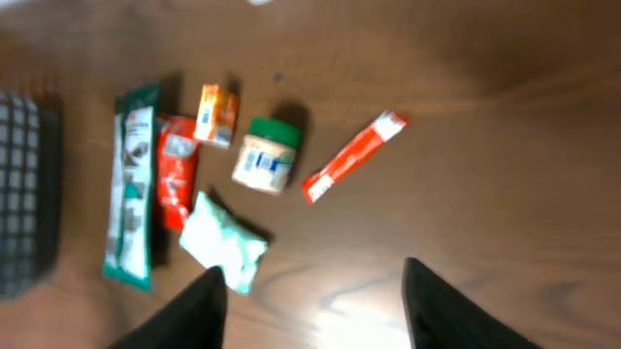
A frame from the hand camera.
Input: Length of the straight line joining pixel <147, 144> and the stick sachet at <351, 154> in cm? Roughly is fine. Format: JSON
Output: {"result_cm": 29}
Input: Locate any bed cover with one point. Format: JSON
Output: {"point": null}
